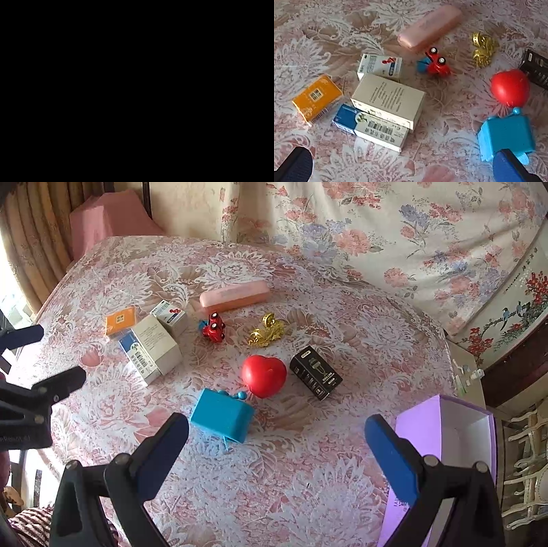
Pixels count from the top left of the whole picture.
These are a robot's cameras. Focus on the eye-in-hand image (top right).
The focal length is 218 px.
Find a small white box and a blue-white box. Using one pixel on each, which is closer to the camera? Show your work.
Small white box: at (379, 66), depth ≈ 34.9 cm
Blue-white box: at (370, 125), depth ≈ 31.3 cm
Compare the depths: 31.3 < 34.9
Closer to the camera: blue-white box
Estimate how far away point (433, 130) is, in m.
0.330
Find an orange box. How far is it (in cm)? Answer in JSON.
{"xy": [316, 98], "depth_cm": 33.3}
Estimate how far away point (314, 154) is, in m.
0.314
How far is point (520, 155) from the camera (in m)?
0.255
